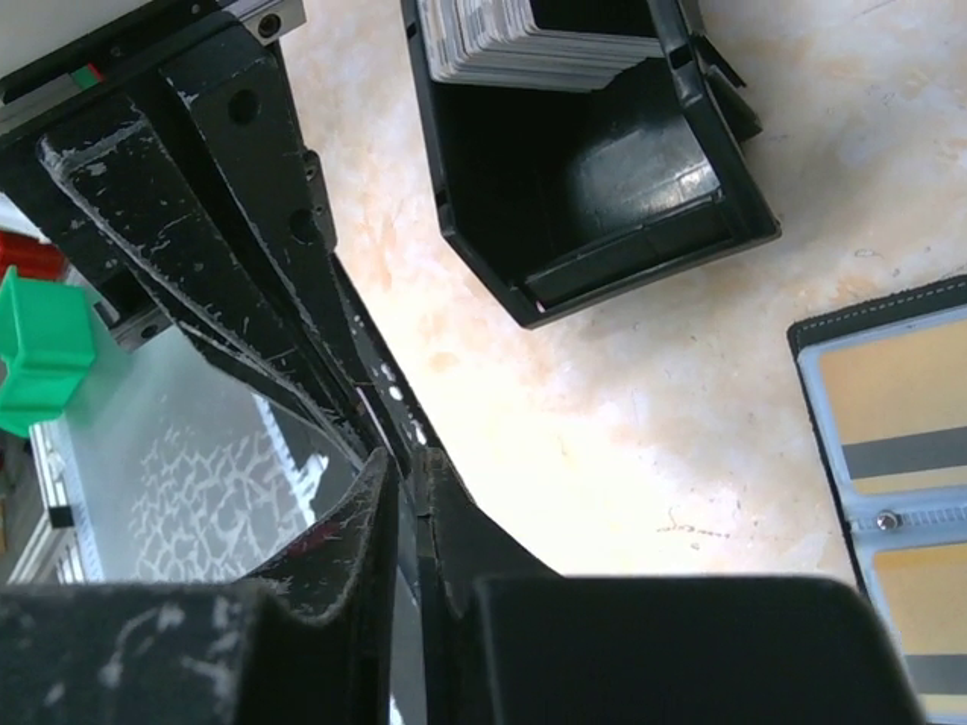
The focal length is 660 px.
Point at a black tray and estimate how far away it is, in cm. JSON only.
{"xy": [595, 188], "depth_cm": 32.7}
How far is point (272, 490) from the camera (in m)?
0.501
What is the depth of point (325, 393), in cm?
17.5
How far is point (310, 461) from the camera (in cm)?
47.0
